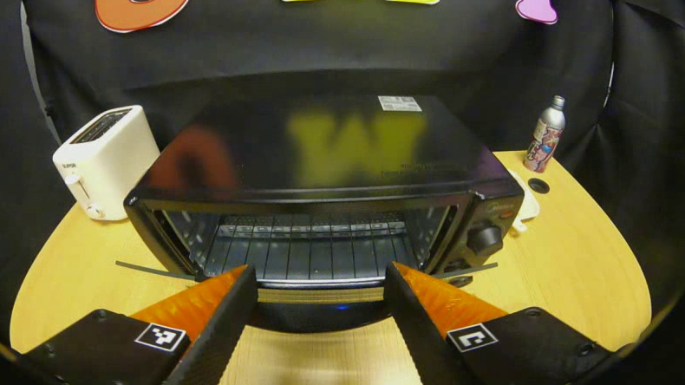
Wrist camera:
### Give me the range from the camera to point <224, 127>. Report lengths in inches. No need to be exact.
Approximately 10 inches

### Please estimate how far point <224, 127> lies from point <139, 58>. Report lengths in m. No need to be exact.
Approximately 0.41 meters

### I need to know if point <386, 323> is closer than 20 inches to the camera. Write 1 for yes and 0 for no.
1

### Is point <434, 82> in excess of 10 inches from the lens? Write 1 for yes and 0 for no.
1

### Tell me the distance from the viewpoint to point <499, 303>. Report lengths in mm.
Approximately 288 millimeters

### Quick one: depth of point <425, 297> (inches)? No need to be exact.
Approximately 4 inches

